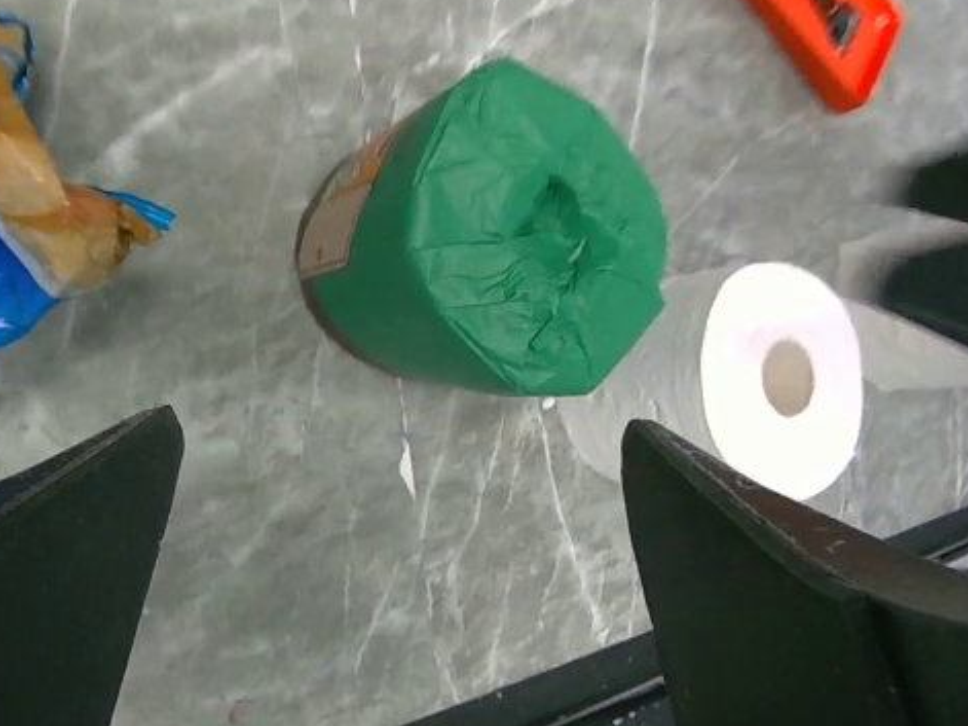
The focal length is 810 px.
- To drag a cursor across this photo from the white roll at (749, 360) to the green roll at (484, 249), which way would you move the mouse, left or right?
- left
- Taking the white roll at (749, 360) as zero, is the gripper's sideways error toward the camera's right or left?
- left
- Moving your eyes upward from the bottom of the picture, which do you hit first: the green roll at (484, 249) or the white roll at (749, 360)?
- the white roll
